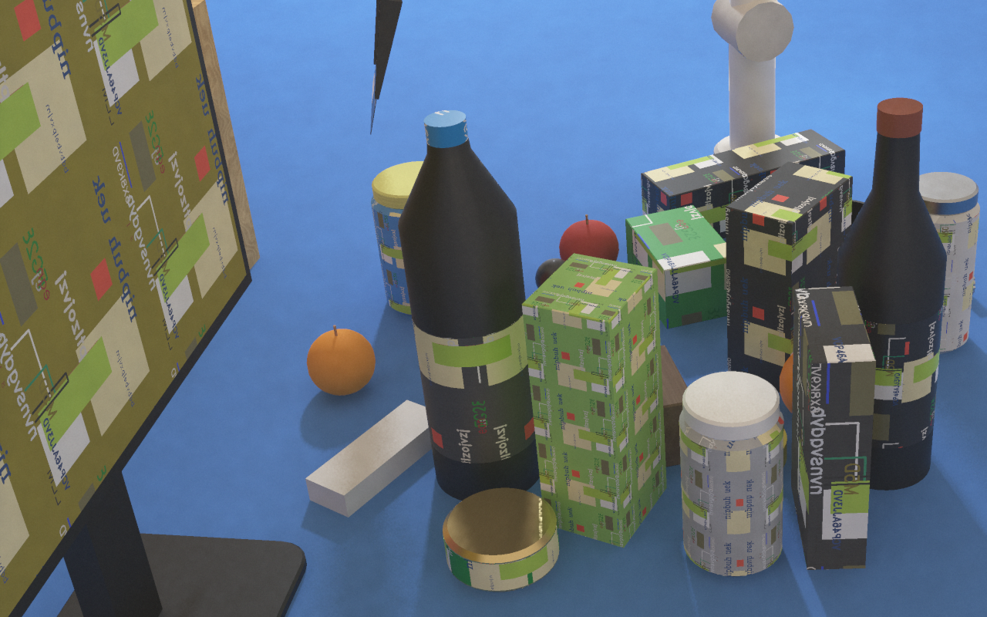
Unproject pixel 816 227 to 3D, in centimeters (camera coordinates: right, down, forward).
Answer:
(26.5, -6.6, 111.6)

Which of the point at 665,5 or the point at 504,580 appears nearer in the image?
the point at 504,580

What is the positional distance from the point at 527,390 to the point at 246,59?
1.16 meters

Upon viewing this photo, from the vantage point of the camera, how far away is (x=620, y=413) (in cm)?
96.4

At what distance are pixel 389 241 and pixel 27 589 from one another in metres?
0.58

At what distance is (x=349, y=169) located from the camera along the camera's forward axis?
166.2 centimetres

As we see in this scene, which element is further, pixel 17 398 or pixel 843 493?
pixel 843 493

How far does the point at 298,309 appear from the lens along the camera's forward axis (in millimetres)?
1378

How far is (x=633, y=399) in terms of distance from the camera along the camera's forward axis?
0.98m

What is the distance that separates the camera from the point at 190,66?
3.301 ft

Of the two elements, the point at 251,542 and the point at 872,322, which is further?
the point at 251,542

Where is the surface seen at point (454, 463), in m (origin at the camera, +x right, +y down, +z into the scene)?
(-0.031, 0.121, 1.069)

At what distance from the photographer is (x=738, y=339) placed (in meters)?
1.17

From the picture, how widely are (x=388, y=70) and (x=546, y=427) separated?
1056 mm

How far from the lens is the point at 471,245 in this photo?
96.4 cm

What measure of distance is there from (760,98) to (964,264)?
38.8 centimetres

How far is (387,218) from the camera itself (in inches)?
50.67
